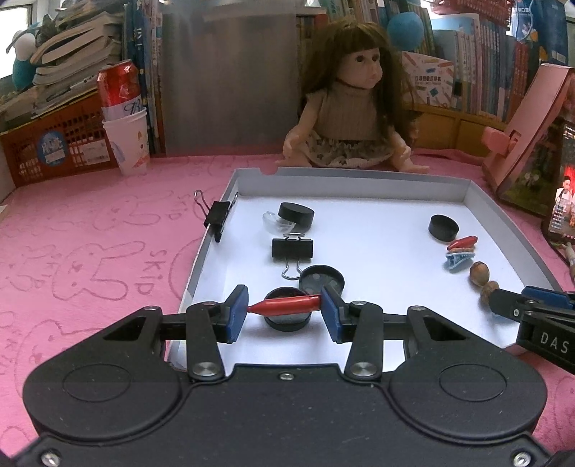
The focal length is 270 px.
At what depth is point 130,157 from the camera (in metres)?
0.363

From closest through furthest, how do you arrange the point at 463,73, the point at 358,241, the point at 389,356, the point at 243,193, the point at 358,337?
the point at 358,337, the point at 389,356, the point at 358,241, the point at 243,193, the point at 463,73

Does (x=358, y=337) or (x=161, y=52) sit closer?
(x=358, y=337)

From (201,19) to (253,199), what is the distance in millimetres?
331

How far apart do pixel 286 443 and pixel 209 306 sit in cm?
6.8

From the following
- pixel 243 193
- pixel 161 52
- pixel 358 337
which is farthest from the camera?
pixel 161 52

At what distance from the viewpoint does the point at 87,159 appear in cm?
40.1

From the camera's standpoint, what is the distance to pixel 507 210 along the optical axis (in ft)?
0.981

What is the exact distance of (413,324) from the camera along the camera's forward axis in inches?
3.19

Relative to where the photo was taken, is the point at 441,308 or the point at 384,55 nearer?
the point at 441,308

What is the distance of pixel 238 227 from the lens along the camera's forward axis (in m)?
0.257

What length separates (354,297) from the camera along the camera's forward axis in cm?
19.3

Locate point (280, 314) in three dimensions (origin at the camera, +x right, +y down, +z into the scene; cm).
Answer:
(-0.4, 4.9, 14.6)

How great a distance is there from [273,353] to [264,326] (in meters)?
0.021

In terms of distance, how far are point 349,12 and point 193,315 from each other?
20.95 inches

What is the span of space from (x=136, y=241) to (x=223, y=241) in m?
0.098

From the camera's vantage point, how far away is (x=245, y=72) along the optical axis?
0.386 metres

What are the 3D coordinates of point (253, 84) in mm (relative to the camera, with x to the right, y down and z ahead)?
(-55, -233, 396)

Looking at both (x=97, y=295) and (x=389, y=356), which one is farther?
(x=97, y=295)

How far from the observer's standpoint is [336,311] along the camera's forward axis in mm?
107

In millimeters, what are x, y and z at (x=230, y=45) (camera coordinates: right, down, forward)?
(-92, -297, 361)

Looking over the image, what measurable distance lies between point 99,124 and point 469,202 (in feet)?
1.970

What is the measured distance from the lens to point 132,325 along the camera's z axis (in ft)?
0.266
